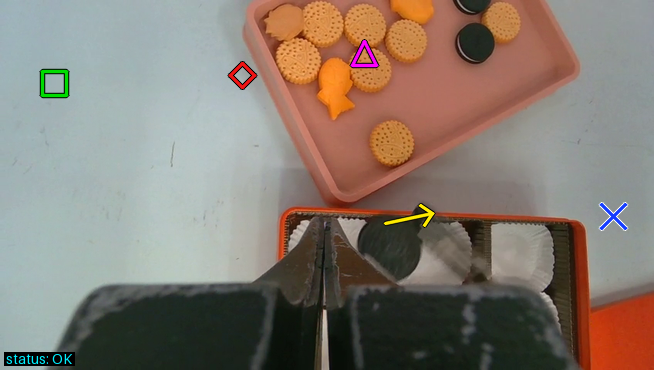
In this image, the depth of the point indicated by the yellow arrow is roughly 32.6 cm.
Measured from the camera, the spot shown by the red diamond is 35.4 cm away.
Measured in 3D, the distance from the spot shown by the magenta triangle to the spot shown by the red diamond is 13.4 cm.
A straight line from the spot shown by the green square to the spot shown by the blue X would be 66.0 cm long.
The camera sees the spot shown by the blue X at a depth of 42.6 cm.
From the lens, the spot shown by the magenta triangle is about 35.8 cm away.
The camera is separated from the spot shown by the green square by 31.9 cm.
